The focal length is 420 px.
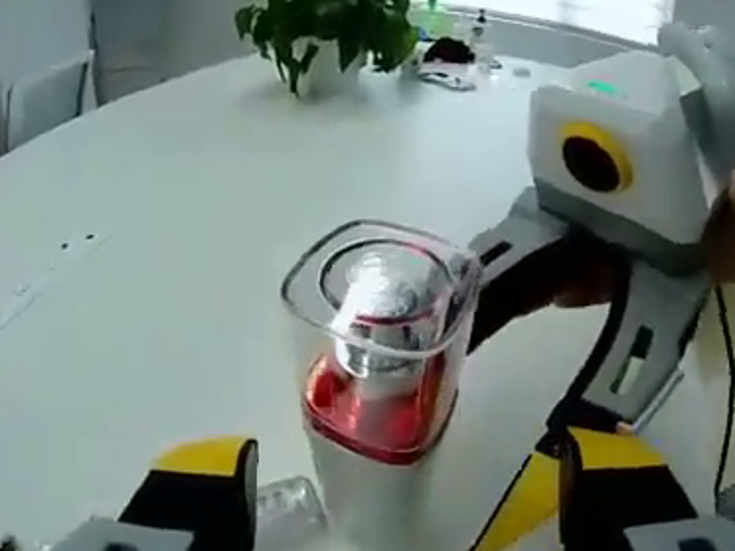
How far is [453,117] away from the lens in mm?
725

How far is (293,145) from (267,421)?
44.9 cm

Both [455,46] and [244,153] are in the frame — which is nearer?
[244,153]

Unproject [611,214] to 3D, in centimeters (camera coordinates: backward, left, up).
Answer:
(-13.1, -8.7, 2.1)

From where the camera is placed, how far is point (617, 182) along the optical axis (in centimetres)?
11.4

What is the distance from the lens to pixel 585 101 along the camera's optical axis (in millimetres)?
108

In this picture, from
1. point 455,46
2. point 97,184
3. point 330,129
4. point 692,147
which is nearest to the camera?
point 692,147

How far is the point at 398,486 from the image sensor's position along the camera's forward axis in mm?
116

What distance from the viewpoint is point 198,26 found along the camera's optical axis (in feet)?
7.62

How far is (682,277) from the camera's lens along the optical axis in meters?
0.12

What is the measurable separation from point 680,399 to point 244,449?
0.30 metres

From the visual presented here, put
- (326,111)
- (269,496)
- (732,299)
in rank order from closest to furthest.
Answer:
(269,496) < (326,111) < (732,299)

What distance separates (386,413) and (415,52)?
1056mm

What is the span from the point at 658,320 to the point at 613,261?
1.50 inches

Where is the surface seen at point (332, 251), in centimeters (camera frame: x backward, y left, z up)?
(-9.4, 0.8, 0.5)

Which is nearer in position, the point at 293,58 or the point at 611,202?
the point at 611,202

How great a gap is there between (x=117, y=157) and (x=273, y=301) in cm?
45.7

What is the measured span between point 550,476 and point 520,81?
1.19 m

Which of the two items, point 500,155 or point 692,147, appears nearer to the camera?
point 692,147

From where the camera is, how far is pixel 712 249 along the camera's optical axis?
13.0 centimetres

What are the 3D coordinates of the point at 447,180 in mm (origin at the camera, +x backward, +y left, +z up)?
(-505, -99, 118)

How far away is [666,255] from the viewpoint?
12.0 centimetres

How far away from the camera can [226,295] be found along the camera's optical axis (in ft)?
1.08
